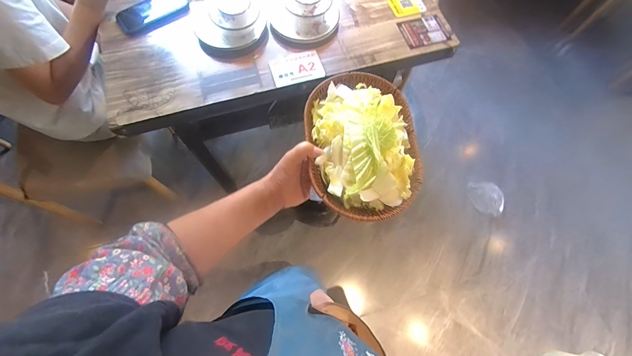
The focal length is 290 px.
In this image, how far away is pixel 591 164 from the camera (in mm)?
1372

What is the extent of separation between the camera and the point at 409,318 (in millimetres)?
1197

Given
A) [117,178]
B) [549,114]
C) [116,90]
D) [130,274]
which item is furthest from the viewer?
[549,114]

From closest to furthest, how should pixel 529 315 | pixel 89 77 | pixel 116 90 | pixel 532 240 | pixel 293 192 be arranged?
pixel 293 192
pixel 116 90
pixel 89 77
pixel 529 315
pixel 532 240

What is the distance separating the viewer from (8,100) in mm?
725

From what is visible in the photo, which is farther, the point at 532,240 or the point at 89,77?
the point at 532,240

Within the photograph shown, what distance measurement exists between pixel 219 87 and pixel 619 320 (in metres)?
1.804

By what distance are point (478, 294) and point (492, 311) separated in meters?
0.080

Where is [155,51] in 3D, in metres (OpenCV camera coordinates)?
(-0.392, -0.308, 0.697)

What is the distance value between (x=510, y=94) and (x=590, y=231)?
806 mm

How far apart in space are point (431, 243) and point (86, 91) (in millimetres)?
1371

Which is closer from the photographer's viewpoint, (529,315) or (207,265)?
(207,265)

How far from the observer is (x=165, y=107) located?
0.663 meters

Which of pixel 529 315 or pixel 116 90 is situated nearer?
pixel 116 90

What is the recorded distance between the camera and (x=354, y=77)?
1.526ft

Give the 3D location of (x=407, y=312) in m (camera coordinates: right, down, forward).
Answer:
(0.384, 0.565, 1.205)

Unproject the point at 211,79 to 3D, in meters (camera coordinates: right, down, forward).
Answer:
(-0.250, -0.235, 0.686)

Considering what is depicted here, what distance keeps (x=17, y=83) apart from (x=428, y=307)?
1517mm

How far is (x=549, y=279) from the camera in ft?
4.149

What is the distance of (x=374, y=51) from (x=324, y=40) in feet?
0.427

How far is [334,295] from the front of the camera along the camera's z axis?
1.210m

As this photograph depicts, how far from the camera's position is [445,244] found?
50.54 inches

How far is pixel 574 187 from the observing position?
53.13 inches
